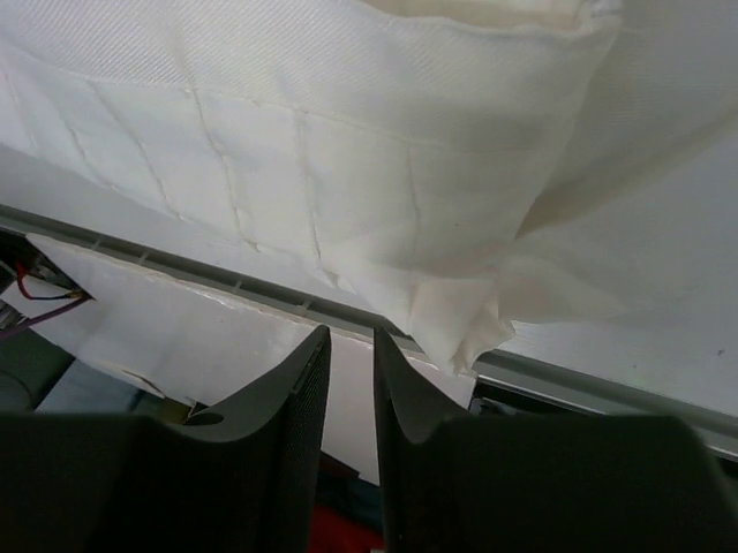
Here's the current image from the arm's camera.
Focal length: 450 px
Query: I'm checking: point (499, 411) further than 20 centimeters from the camera? Reply YES or NO.
Result: YES
Query: Quick one: depth of point (522, 351)?
Result: Close to 25.3 centimeters.
Query: Would you say point (277, 360) is behind point (469, 252), depth-wise, from the camera's view? Reply YES or NO.
Result: YES
Query: I need to know which is nearer the camera, point (125, 376) or point (340, 242).
Result: Point (340, 242) is nearer.
Query: How far is point (371, 399) from where the picture was taken?
Result: Around 41.2 centimeters.
